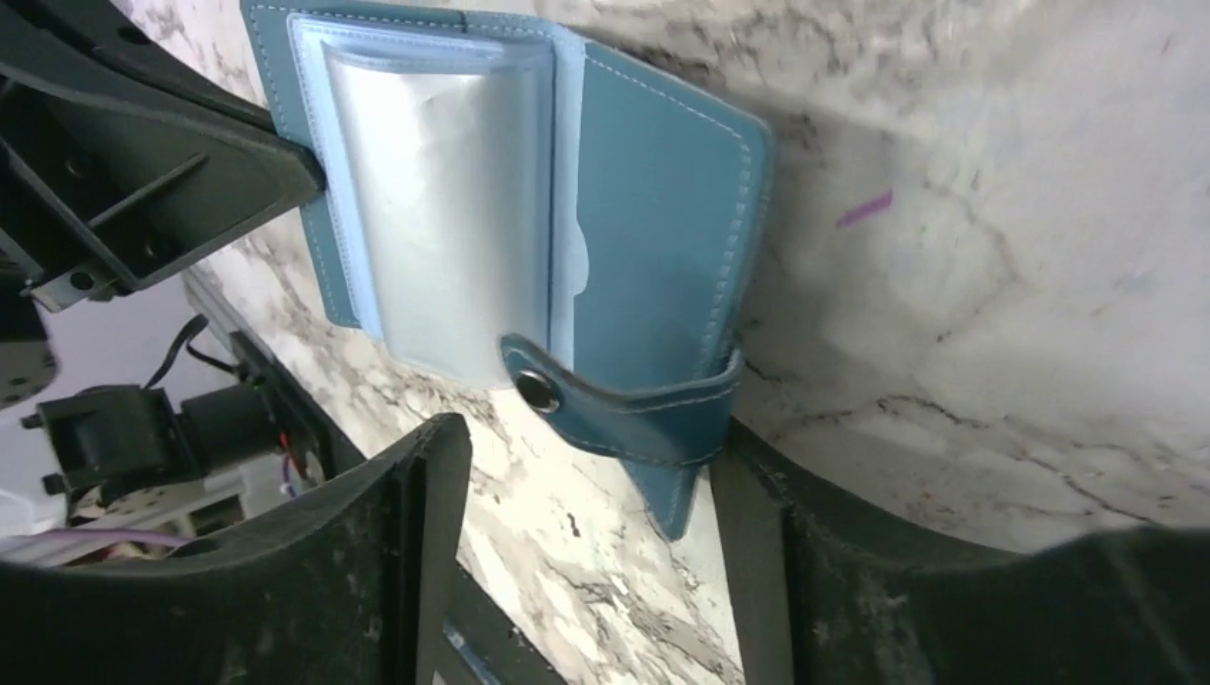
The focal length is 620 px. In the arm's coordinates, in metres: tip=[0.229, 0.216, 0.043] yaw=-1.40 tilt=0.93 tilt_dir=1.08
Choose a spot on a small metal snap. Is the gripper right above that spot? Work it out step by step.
Small metal snap: at (535, 388)
Spot straight below the gripper: (670, 388)
Error right in the picture ≈ 0.012 m (as if seen from straight overhead; perspective puts the point's pixel left of the landing spot)
Error up in the picture ≈ 0.020 m
Picture right, in the arm's axes = (cos(yaw), sin(yaw)) = (cos(-1.40), sin(-1.40)) = (0.170, -0.985)
Picture up, in the arm's axes = (-sin(yaw), cos(yaw)) = (0.985, 0.170)
Move = error right * picture right + error up * picture up = 0.012 * (0.170, -0.985) + 0.020 * (0.985, 0.170) = (0.022, -0.008) m
Goal = tip + move = (0.229, 0.216) + (0.022, -0.008) = (0.251, 0.208) m
Length of the move = sqrt(0.022^2 + (-0.008)^2) = 0.023 m
Lined up (within 0.02 m)? 0.023 >= 0.02, so no
